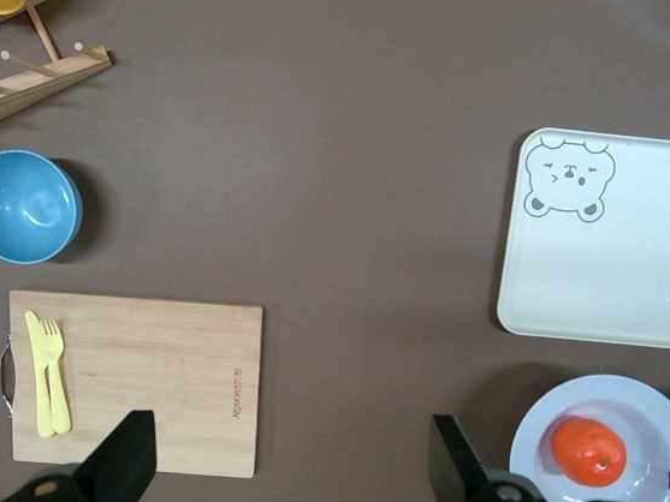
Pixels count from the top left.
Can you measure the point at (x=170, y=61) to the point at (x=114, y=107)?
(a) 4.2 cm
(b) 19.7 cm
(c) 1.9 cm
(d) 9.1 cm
d
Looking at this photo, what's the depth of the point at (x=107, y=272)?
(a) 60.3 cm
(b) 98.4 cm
a
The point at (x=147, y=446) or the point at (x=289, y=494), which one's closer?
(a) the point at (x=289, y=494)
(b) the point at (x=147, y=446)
b
